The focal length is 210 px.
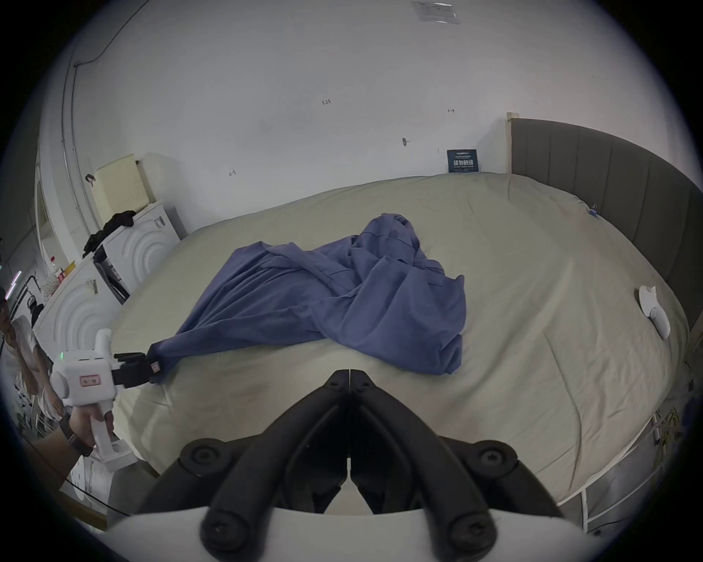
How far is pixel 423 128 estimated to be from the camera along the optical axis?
814 millimetres

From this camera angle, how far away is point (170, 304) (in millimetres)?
467

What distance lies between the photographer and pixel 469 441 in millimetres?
143

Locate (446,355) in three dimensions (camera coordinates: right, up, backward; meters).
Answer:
(0.105, -0.082, -0.207)

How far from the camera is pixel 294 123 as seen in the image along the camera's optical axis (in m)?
0.831

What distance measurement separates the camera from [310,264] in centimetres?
39.0

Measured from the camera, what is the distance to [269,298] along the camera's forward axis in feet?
1.171

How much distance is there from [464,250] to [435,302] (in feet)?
0.586

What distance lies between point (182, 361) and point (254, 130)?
3.702ft

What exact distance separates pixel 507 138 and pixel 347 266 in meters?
1.165

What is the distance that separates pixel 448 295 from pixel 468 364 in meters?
0.097

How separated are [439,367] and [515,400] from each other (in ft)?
0.335

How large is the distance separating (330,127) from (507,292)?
1.036m

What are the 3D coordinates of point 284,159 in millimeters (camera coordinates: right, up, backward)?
(-360, 654, -954)

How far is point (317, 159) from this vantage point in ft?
3.130

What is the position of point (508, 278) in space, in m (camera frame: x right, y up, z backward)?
(0.265, 0.005, -0.287)

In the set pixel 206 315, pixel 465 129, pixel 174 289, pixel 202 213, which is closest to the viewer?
pixel 206 315

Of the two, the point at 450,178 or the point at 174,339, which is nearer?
the point at 174,339

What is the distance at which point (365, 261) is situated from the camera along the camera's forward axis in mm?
357

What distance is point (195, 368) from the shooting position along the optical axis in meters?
0.276

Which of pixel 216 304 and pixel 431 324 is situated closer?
pixel 431 324

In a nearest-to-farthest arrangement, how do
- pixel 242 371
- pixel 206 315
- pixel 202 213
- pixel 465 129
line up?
1. pixel 242 371
2. pixel 206 315
3. pixel 465 129
4. pixel 202 213

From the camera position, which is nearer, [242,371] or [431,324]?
[431,324]
